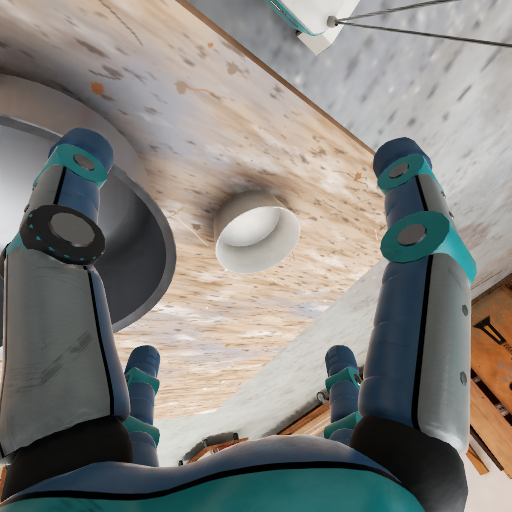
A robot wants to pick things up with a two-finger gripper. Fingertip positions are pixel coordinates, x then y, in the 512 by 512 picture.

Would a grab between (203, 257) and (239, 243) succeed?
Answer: Yes

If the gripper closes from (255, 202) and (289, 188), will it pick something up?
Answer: No

